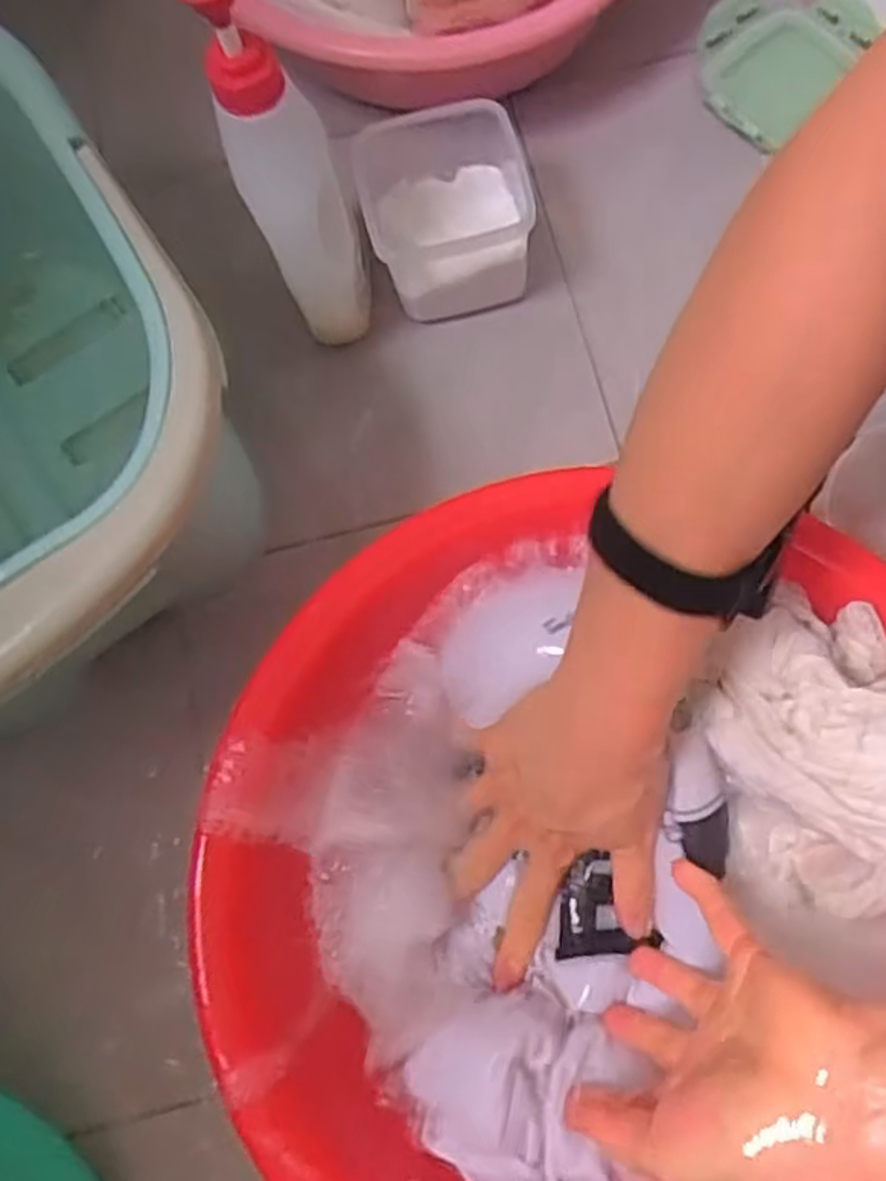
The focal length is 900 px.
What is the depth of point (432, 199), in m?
0.546
